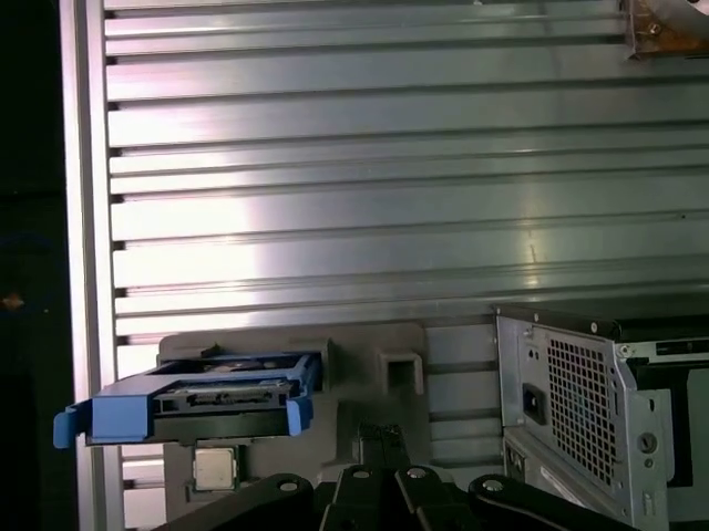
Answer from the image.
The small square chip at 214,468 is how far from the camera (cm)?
Maybe 34.1 centimetres.

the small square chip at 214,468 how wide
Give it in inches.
Approximately 1.3 inches.

